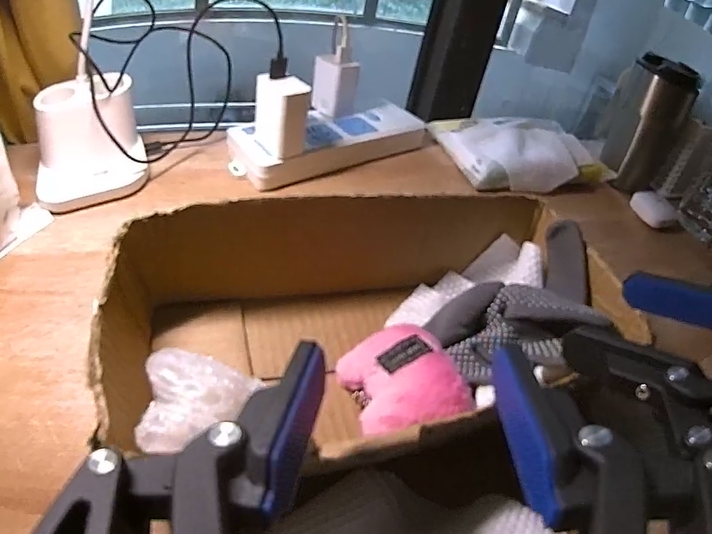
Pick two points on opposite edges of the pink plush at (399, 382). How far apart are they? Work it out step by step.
Actual span ≈ 4.7 cm
Endpoints: (362, 400), (449, 359)
Apparent span = √((449 - 362)² + (400 - 359)²) = 96 px
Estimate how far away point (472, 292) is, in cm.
24.0
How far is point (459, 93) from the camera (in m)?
0.537
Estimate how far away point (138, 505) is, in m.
0.064
